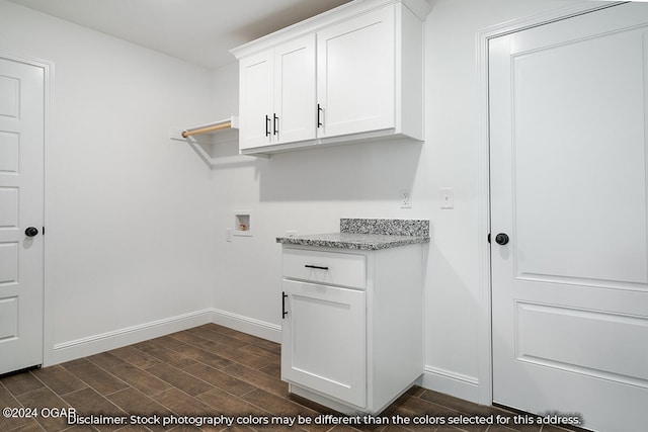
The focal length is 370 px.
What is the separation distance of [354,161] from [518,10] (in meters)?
1.27

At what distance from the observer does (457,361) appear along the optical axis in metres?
2.21

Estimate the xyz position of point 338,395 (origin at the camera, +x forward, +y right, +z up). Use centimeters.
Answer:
(194, 8, -93)

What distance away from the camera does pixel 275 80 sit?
8.64 ft

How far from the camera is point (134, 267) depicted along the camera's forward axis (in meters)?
3.17

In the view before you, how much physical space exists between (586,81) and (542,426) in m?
1.74

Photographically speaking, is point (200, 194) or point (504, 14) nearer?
point (504, 14)

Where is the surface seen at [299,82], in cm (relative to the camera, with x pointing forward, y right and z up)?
(250, -17, 90)

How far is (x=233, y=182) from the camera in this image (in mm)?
3535

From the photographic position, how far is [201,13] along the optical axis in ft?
8.70

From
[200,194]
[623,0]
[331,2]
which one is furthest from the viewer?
[200,194]

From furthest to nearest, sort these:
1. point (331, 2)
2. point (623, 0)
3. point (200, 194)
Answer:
point (200, 194) > point (331, 2) > point (623, 0)

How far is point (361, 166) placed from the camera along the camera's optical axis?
261 centimetres

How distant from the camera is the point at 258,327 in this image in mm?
3301

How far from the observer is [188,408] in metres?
2.08

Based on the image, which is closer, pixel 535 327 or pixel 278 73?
pixel 535 327

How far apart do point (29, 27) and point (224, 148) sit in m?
1.62

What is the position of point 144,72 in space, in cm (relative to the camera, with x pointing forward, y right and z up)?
(322, -156, 124)

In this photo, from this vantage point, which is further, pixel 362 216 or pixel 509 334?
pixel 362 216

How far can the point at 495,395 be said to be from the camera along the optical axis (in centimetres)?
209

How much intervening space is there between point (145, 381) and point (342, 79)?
2.29 meters

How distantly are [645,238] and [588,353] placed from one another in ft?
2.02

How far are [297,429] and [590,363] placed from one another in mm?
1489
